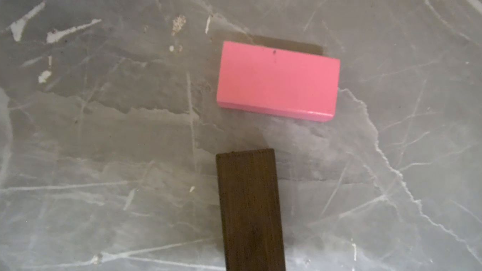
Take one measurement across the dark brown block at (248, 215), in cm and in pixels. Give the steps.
Real size ≈ 2.9 cm
Edges: (221, 218), (280, 212)
Size in pixels = √((280 - 221)² + (218 - 212)²) = 59 px
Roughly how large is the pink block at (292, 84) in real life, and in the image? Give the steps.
Real size ≈ 5.9 cm
Edges: (219, 73), (337, 91)
Size in pixels = √((337 - 219)² + (91 - 73)²) = 119 px
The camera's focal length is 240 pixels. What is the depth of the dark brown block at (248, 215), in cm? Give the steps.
Distance from the camera = focal length · real size / size in pixels = 240 · 2.9 / 59 = 11.8 cm
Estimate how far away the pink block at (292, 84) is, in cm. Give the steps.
Distance from the camera = focal length · real size / size in pixels = 240 · 5.9 / 119 = 11.9 cm
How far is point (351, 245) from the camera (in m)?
0.13
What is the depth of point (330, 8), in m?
0.14
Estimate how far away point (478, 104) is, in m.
0.14
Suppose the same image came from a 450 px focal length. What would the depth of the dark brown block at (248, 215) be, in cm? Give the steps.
Distance from the camera = focal length · real size / size in pixels = 450 · 2.9 / 59 = 22.1 cm
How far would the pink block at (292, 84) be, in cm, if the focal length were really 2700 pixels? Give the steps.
Distance from the camera = focal length · real size / size in pixels = 2700 · 5.9 / 119 = 133.9 cm
